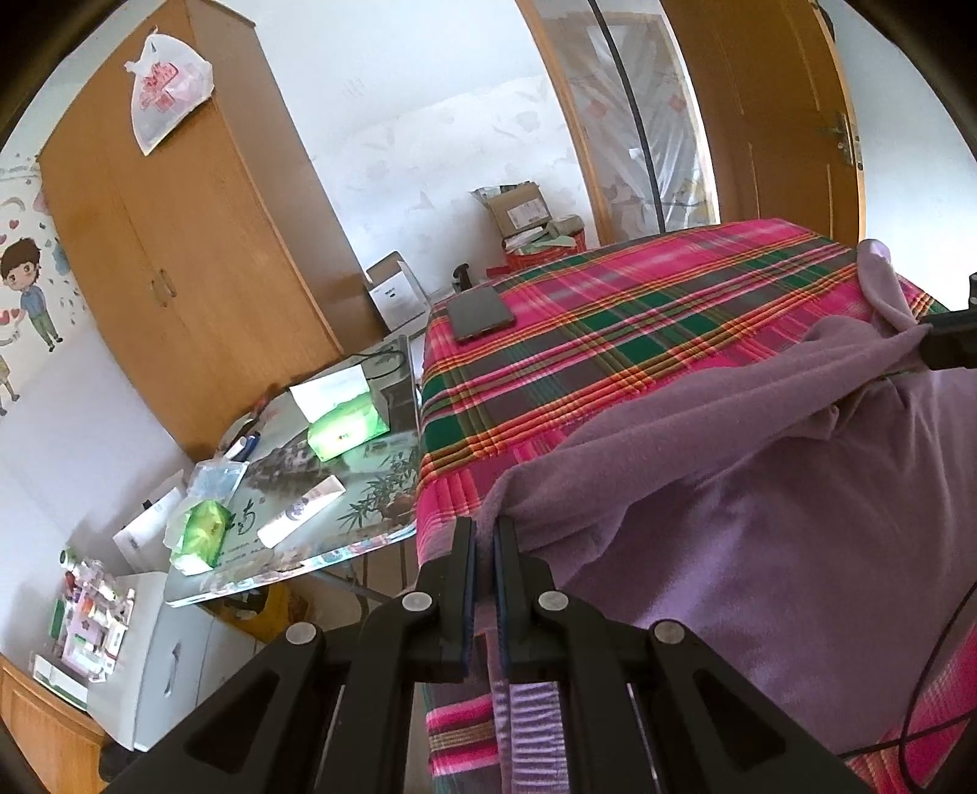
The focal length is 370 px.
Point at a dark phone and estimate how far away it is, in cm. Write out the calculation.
Pixel: (480, 313)
Endpoints: (450, 321), (504, 303)
Apparent size = √((504 − 450)² + (321 − 303)²) = 57 px
Physical size ≈ 7.7 cm
Distance = focal length × physical size ÷ apparent size = 370 × 7.7 ÷ 57 = 50.0 cm
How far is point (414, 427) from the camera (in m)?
0.575
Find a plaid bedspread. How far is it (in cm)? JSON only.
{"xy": [610, 330], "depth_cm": 36.7}
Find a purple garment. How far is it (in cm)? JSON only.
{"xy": [762, 488], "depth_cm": 17.0}
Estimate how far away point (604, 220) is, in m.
1.309
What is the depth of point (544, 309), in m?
0.452
